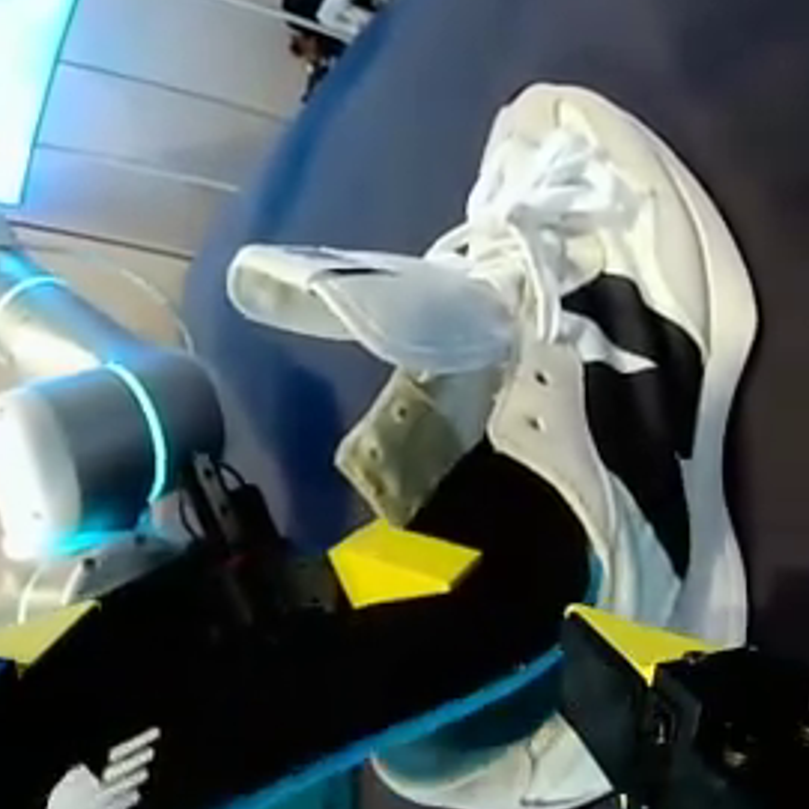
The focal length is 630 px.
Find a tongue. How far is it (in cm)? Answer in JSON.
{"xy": [416, 317], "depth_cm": 15.5}
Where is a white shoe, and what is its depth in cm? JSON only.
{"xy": [574, 326], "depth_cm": 18.0}
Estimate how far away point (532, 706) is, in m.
0.150
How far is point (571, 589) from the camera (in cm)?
15.3
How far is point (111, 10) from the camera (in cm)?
230.4
